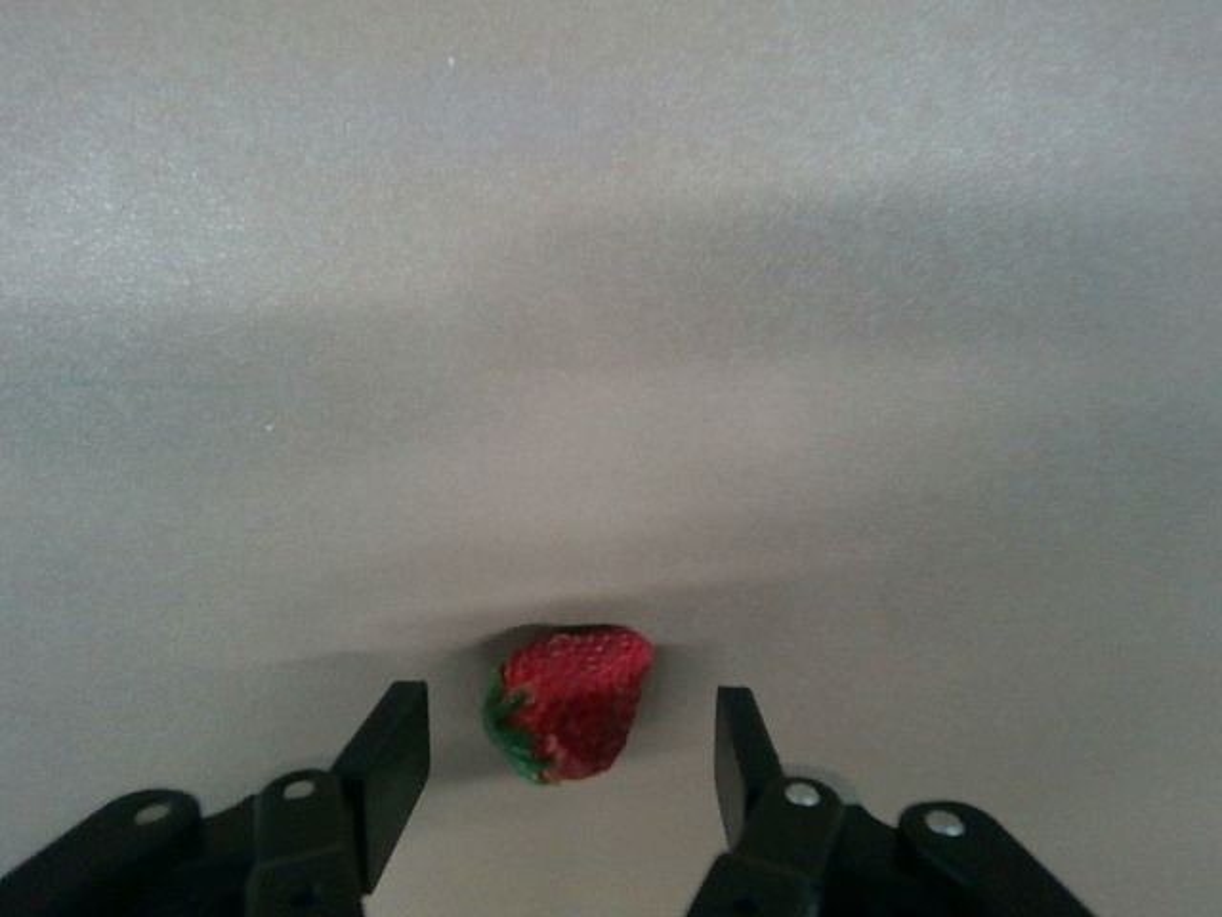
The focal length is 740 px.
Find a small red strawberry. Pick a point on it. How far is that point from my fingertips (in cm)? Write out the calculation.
Where the fingertips would meet: pixel (570, 746), depth ≈ 16.4 cm
Small red strawberry: pixel (562, 702), depth ≈ 15.0 cm
Ahead = object depth - fingertip depth = 15.0 - 16.4 = -1.4 cm
Right of the fingertips ≈ -0.1 cm
Down from the fingertips ≈ -1.4 cm
Straight-line distance = √(ahead² + right² + down²) = √((-1.4)² + (-0.1)² + (-1.4)²) = 2.0 cm
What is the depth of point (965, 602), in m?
0.176
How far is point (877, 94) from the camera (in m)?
0.144
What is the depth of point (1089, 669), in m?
0.184
